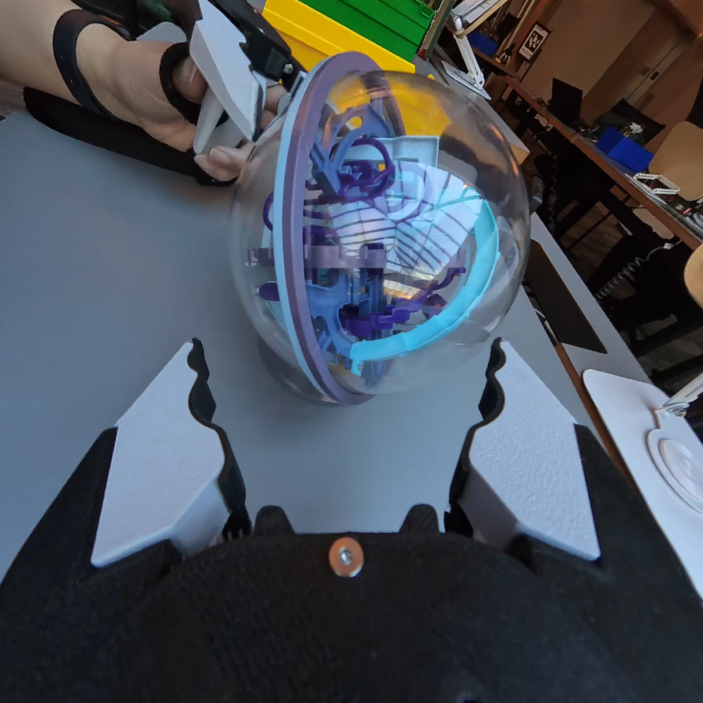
I wonder if the ball at (380, 228) is further away from the camera than pixel (626, 337). Answer yes or no. No.
Would pixel (416, 107) be farther from the viewpoint than pixel (518, 58)? Answer yes or no. No.
Range to pixel (563, 146)? Roughly is fine. Approximately 191 centimeters.
Depth comparison between pixel (702, 185) and pixel (453, 252): which is farther? Pixel (702, 185).
Estimate the camera's range to pixel (3, 448). Roughly is fine. Approximately 14 centimeters.
Estimate, in the real 3D scene, the distance from pixel (518, 58) to the ball at (380, 228). Roughly is fine. Approximately 565 centimeters.
how far pixel (626, 337) from pixel (702, 185)
Roughly is fine. Approximately 103 centimeters.
Using depth, how far is pixel (416, 107) from pixel (453, 252)? Roughly is fine. Approximately 6 centimeters.
